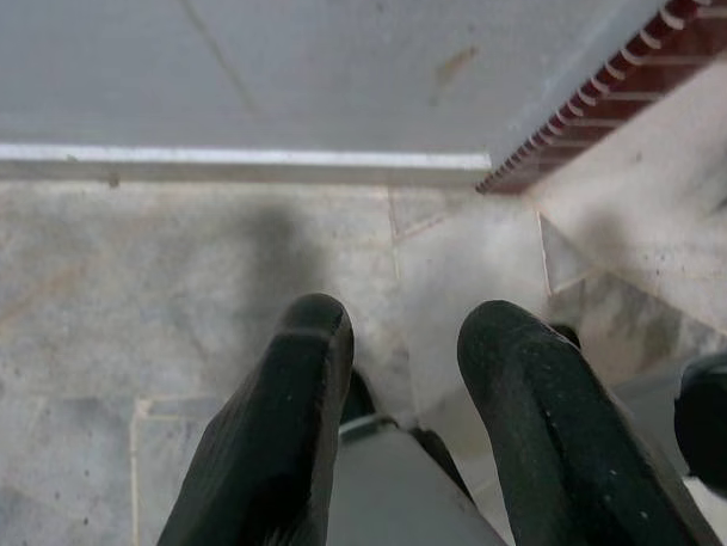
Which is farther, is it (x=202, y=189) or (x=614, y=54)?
(x=202, y=189)

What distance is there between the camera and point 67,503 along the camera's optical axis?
646 millimetres

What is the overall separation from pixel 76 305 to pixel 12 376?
12.5 cm

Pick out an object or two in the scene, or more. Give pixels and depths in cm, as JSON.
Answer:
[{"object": "marble floor", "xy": [108, 292], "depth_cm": 66.4}]

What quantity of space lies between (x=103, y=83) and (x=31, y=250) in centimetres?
35.9

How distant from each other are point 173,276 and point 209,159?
0.583 ft

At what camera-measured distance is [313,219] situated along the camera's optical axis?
68.1 cm

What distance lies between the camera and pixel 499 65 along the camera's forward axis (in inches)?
15.07

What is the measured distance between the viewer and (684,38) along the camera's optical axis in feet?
0.96

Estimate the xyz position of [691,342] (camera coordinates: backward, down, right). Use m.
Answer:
(-0.702, 0.102, 0.483)

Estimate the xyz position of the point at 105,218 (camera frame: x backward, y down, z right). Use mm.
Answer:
(-670, -75, -353)

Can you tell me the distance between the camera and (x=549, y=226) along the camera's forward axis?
0.69 meters

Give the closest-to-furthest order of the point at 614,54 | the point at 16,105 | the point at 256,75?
the point at 614,54
the point at 256,75
the point at 16,105

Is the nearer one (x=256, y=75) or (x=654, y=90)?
(x=654, y=90)

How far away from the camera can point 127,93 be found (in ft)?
1.44

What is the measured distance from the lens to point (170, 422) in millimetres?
654

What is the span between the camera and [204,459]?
62 mm

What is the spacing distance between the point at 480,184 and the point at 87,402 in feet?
1.99
